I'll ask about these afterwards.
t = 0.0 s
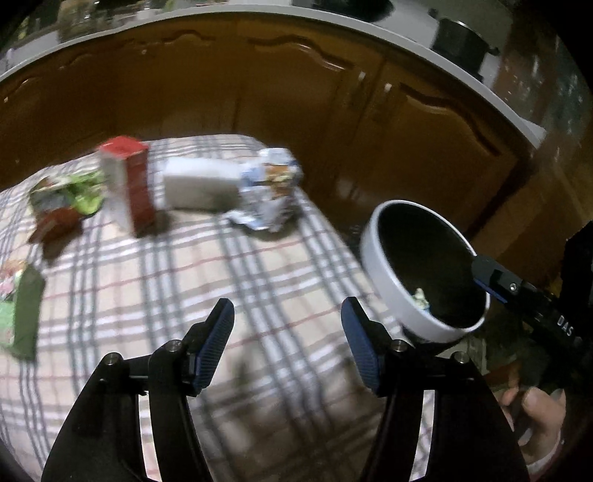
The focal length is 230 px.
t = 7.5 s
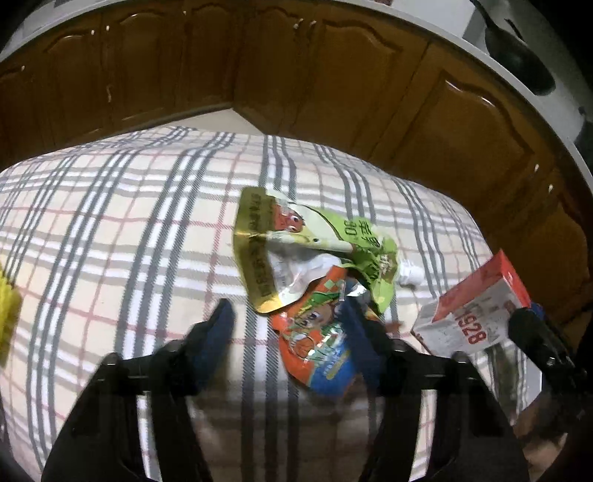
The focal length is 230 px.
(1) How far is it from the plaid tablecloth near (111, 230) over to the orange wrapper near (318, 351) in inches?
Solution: ~6.2 inches
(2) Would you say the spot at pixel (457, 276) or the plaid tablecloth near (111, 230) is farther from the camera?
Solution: the spot at pixel (457, 276)
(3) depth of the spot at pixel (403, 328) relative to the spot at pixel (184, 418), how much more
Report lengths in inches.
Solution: ~3.8 inches
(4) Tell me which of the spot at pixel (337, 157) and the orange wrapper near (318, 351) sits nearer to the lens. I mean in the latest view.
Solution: the orange wrapper near (318, 351)
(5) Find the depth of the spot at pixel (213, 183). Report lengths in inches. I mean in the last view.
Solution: ~6.8 inches
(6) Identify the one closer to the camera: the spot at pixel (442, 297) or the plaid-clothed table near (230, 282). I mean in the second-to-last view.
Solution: the plaid-clothed table near (230, 282)
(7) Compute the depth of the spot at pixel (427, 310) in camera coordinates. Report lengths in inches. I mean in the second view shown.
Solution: ~5.8 inches
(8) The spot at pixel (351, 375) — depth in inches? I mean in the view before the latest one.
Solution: ~5.8 inches
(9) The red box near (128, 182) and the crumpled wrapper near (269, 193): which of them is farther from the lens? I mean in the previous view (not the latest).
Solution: the crumpled wrapper
